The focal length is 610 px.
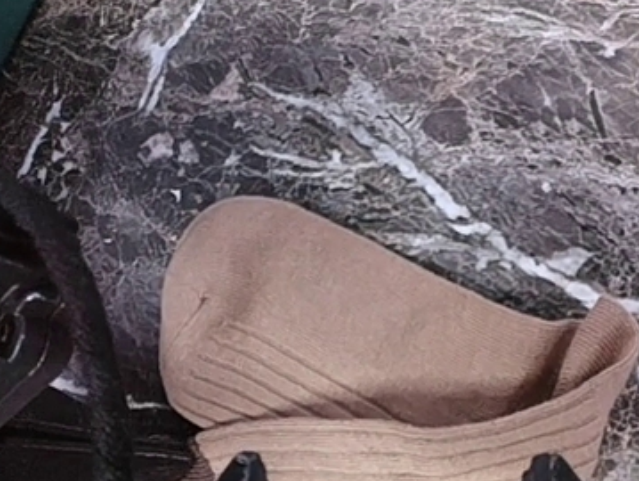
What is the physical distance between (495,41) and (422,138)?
43 millimetres

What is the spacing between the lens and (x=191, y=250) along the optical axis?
20.7 centimetres

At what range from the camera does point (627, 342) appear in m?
0.15

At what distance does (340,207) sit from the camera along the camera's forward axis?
0.20m

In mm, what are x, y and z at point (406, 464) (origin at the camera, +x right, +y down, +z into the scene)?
(25, 65, 169)

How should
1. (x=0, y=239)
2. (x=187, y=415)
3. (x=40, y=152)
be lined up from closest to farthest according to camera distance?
1. (x=0, y=239)
2. (x=187, y=415)
3. (x=40, y=152)

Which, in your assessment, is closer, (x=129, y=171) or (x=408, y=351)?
(x=408, y=351)

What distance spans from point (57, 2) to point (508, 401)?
27.1cm

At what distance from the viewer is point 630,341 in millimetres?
150

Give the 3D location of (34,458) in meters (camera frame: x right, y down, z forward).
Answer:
(-0.078, 0.057, 0.146)

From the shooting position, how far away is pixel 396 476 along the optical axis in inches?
6.67

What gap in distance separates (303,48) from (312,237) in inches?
2.87

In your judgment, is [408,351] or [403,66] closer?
[408,351]

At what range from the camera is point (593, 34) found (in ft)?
0.60

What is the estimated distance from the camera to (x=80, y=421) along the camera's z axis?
6.50 inches

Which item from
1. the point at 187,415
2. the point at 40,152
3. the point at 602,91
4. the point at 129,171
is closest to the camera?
the point at 602,91

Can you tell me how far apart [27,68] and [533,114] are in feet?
0.76

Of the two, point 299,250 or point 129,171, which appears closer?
point 299,250

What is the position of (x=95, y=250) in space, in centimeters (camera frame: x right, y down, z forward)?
(-9.0, 0.3, 23.4)

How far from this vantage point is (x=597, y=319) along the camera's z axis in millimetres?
156

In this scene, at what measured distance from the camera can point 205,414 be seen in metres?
0.20

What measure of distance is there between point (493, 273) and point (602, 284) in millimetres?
34

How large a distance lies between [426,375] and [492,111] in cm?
8.7
